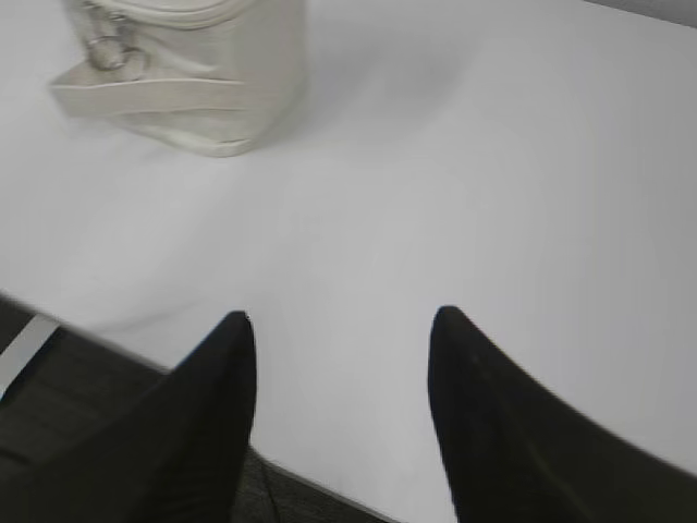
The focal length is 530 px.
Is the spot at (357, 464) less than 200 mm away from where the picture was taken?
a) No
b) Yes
a
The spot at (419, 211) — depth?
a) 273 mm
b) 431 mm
b
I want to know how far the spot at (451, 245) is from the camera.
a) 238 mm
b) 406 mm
b
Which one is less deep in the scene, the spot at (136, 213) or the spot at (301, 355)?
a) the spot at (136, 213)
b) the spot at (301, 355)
b
